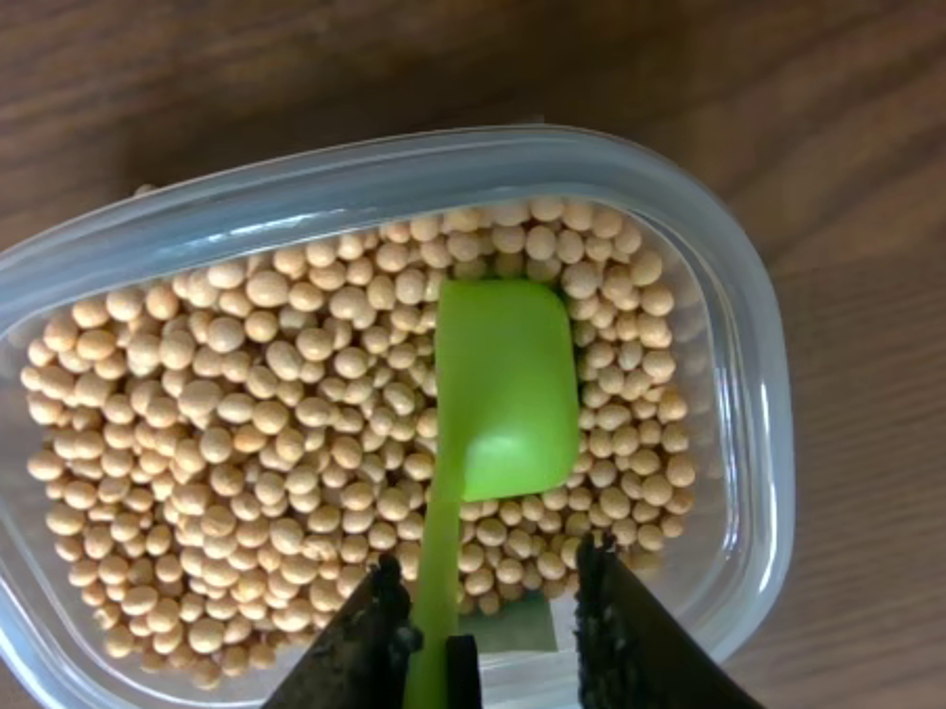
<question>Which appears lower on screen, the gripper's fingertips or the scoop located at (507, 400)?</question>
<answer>In the shot, the gripper's fingertips appear lower than the scoop located at (507, 400).</answer>
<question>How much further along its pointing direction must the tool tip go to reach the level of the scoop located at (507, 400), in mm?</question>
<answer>Along the tool axis, the scoop located at (507, 400) sits beyond the tool tip by 41 mm.</answer>
